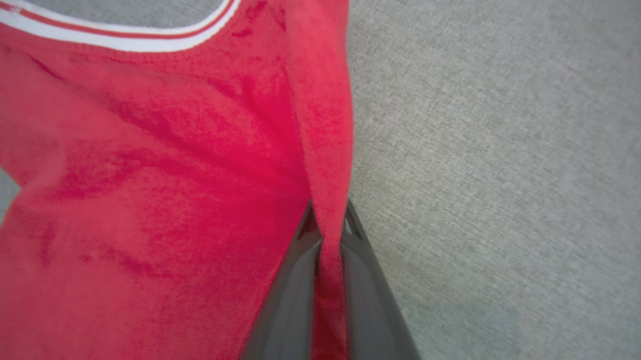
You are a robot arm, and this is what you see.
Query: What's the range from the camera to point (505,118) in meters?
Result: about 0.110 m
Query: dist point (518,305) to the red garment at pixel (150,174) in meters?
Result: about 0.179 m
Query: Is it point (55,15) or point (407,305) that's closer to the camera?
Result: point (407,305)
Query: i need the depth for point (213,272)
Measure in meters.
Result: about 0.113 m
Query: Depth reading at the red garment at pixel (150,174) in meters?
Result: about 0.118 m
